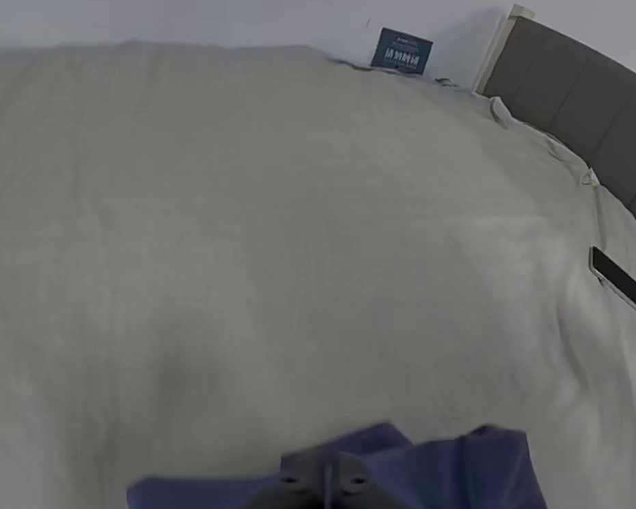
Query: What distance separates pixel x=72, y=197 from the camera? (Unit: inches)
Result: ~12.8 in
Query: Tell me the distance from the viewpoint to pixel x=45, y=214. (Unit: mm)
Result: ~301 mm
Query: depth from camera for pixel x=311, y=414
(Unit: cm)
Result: ~24.3 cm
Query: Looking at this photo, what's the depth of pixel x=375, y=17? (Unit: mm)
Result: ~971 mm
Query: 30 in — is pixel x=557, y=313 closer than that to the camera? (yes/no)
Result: yes
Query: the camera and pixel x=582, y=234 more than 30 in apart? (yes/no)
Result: no
